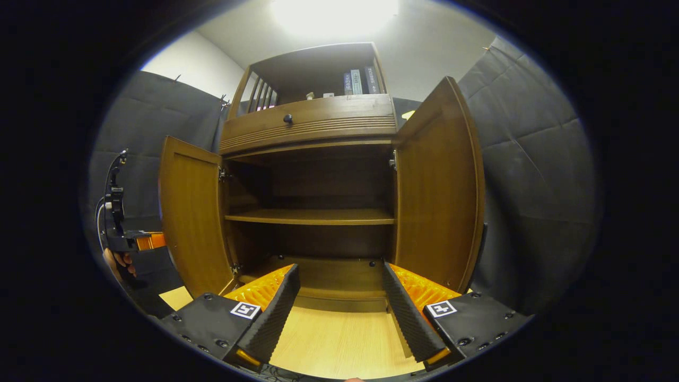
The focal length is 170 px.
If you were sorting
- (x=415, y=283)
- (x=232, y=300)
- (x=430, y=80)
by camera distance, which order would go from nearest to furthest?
(x=232, y=300)
(x=415, y=283)
(x=430, y=80)

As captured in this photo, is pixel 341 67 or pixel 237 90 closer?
pixel 237 90

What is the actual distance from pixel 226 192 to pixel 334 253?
0.60 m

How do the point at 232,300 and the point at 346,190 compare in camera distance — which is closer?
the point at 232,300

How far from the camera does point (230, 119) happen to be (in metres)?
0.47

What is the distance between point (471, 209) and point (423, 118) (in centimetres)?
16.4

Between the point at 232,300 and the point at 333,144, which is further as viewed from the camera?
the point at 333,144

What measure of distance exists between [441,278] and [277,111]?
58.1 cm

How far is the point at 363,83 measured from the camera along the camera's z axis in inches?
21.72

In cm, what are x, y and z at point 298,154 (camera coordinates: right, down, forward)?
(-13.4, -14.6, 51.3)

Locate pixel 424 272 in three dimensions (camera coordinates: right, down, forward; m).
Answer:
(0.134, 0.142, 0.225)

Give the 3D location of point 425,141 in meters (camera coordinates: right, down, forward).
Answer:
(0.124, -0.090, 0.219)

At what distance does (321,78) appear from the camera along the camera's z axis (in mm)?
695

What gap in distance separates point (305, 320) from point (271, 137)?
25.89 inches

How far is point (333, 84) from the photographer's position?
0.73 metres

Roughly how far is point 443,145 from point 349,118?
299 mm

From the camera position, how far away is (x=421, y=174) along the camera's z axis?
0.25m

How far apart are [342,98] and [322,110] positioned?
0.07m

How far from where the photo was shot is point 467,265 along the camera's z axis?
0.12m

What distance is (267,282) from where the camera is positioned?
0.341 feet

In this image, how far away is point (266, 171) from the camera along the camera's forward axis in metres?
0.76

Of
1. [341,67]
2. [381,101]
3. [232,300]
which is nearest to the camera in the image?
[232,300]

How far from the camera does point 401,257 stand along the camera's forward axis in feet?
1.21
